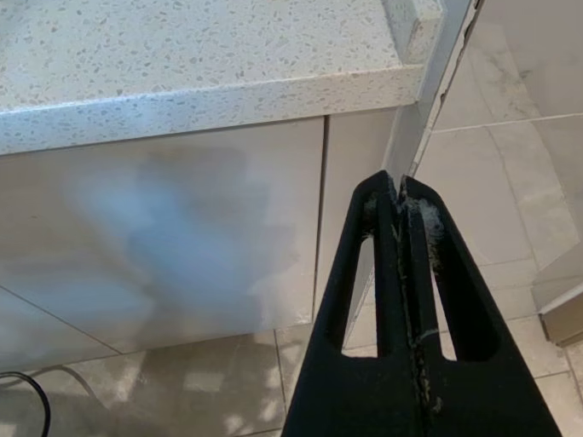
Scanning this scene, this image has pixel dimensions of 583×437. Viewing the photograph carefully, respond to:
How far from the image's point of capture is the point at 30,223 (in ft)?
1.505

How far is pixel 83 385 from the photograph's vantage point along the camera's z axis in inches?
39.44

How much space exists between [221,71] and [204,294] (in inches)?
18.18

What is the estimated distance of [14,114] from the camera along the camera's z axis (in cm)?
29.1

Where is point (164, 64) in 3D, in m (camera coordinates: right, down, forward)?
(-0.065, -0.081, 0.297)

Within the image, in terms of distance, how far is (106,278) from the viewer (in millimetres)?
620

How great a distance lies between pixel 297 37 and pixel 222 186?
16.6 cm

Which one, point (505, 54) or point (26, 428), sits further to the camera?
point (26, 428)

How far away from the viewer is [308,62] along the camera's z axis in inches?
11.53

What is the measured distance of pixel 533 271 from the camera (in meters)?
0.669

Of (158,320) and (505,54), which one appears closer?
(505,54)

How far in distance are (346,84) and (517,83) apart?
9.5cm

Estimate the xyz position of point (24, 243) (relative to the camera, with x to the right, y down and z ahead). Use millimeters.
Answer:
(-227, 21, 497)

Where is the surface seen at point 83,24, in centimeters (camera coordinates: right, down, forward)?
(-11.1, -10.5, 31.0)

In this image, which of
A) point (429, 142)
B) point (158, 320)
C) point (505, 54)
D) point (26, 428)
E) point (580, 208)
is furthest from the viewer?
point (26, 428)

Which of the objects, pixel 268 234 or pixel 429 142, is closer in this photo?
pixel 429 142

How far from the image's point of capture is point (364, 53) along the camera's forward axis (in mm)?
294

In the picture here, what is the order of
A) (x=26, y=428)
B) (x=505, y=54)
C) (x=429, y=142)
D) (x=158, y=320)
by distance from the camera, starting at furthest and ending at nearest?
(x=26, y=428) > (x=158, y=320) > (x=429, y=142) > (x=505, y=54)

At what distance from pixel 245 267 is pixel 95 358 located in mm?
503

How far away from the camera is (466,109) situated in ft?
1.018

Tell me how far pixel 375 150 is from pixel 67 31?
0.212 meters

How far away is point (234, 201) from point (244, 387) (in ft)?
1.907

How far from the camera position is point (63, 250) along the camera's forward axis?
525 millimetres
